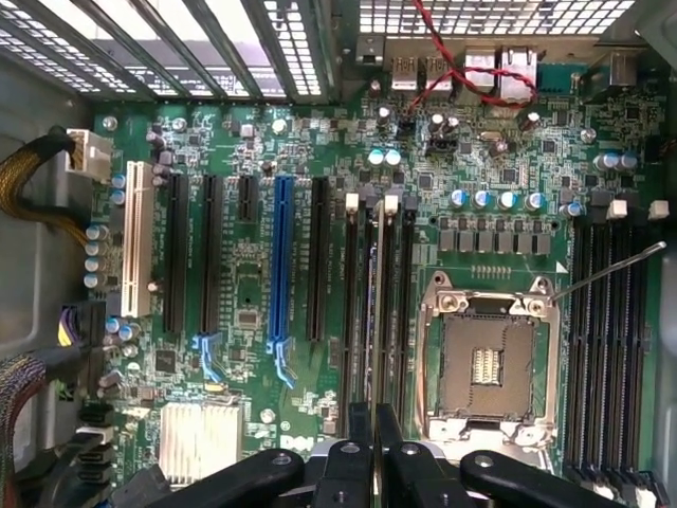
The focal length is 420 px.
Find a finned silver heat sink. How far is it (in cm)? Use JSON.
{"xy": [198, 439], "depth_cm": 23.2}
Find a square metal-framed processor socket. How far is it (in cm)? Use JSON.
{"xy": [487, 360], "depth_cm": 23.0}
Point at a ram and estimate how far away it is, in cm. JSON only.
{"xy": [370, 318], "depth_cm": 23.3}
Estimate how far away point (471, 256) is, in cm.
23.2
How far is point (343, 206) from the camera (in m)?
0.24
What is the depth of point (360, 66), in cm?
22.1
